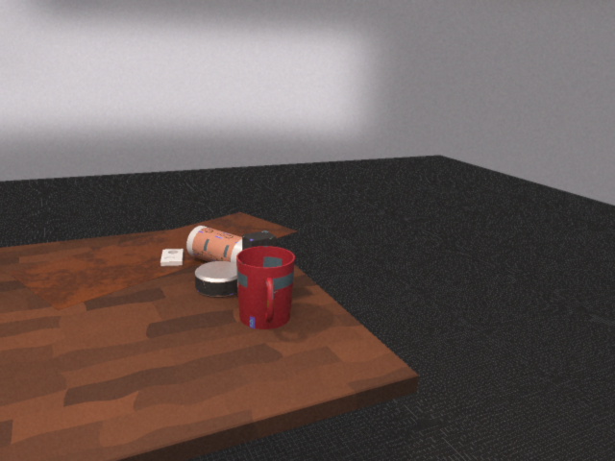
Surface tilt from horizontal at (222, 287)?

About 90°

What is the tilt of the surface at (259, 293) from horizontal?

About 88°

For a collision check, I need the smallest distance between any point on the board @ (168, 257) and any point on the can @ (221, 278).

About 8.5 centimetres

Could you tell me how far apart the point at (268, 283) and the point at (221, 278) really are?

About 16.0 centimetres

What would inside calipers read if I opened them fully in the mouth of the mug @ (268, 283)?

About 8.4 centimetres

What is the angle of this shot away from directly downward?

About 71°

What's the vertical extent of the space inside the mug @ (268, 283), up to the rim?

About 9.8 centimetres

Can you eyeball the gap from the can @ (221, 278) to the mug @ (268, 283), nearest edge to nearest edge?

About 4.7 centimetres

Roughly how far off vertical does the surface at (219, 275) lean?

About 88°

